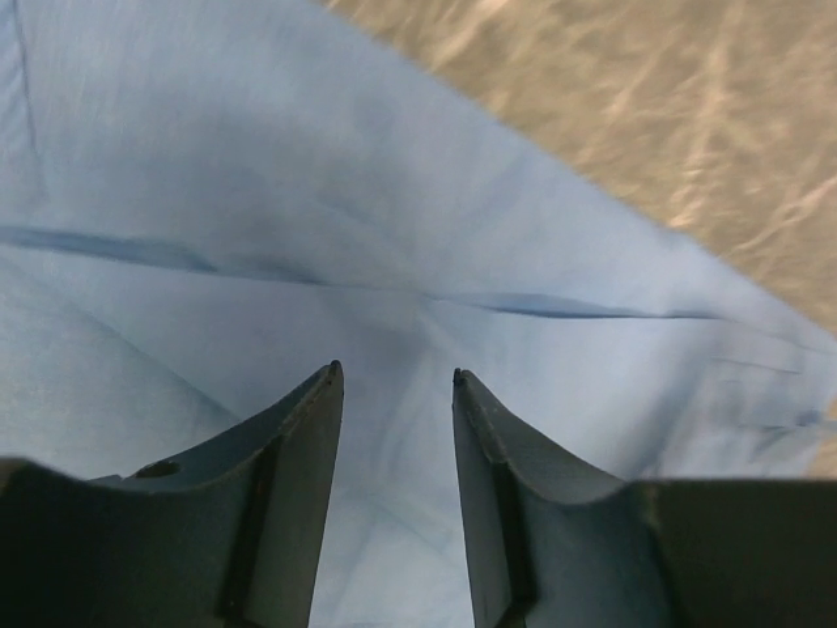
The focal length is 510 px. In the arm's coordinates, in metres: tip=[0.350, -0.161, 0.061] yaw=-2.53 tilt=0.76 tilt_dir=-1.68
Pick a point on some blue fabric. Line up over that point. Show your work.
Blue fabric: pixel (249, 202)
Going straight down, the gripper lands at: (332, 329)
Gap right in the picture ≈ -0.026 m
Gap up in the picture ≈ 0.046 m
Picture right, in the arm's axes = (cos(yaw), sin(yaw)) = (cos(-2.53), sin(-2.53)) = (-0.819, -0.574)
Picture up, in the arm's axes = (-sin(yaw), cos(yaw)) = (0.574, -0.819)
Move = gap right × picture right + gap up × picture up = -0.026 × (-0.819, -0.574) + 0.046 × (0.574, -0.819) = (0.048, -0.023) m
Target = tip + move = (0.350, -0.161) + (0.048, -0.023) = (0.398, -0.184) m
Distance to move = √(0.048² + (-0.023)²) = 0.053 m
Already lined up (within 0.02 m)? 0.053 ≥ 0.02, so no
